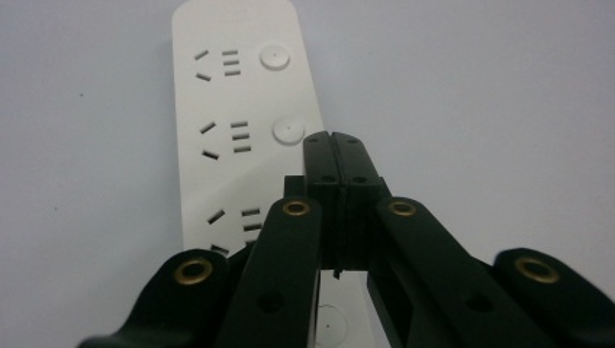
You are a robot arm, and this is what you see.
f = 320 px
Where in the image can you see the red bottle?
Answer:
Not in this picture.
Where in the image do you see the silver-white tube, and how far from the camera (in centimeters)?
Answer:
Can't see any silver-white tube.
